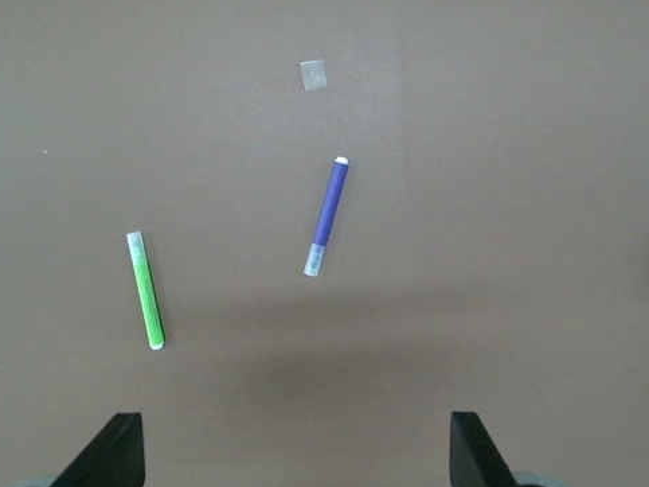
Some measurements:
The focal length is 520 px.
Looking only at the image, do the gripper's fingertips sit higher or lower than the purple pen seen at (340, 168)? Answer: lower
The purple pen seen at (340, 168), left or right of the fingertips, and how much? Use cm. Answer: right 2.0 centimetres
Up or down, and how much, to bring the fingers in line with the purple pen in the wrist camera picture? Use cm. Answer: up 9.0 centimetres
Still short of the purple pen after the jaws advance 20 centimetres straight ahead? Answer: yes
